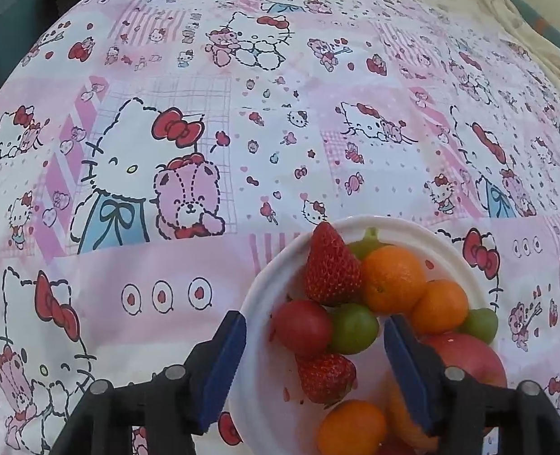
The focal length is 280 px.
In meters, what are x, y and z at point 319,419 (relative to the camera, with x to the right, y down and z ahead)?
(0.021, 0.120, 0.143)

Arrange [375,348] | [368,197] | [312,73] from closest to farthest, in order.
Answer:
[375,348], [368,197], [312,73]

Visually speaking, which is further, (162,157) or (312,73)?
(312,73)

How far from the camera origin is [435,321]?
5.78 inches

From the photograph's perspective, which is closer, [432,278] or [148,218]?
[148,218]

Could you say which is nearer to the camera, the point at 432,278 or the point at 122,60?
the point at 432,278

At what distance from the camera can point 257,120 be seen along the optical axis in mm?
206

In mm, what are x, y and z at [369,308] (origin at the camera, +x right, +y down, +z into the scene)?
(53, 49, 156)

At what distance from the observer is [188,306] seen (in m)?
0.149

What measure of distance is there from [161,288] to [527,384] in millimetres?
176

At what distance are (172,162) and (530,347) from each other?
35.3 cm

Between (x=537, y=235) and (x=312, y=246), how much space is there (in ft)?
0.855

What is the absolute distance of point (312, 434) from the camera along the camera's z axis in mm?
137

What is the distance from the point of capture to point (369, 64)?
26.7 centimetres

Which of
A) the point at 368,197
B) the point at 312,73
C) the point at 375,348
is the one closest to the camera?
the point at 375,348

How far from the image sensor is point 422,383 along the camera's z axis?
0.209 ft

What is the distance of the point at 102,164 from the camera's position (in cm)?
17.1

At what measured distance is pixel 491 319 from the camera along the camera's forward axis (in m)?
0.144

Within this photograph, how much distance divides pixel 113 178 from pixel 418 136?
0.846 feet

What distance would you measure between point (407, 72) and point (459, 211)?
0.190 meters

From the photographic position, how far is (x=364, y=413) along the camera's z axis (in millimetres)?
122

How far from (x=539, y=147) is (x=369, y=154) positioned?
0.335 m

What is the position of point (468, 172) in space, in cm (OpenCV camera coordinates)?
(17.2, -5.5, 21.2)
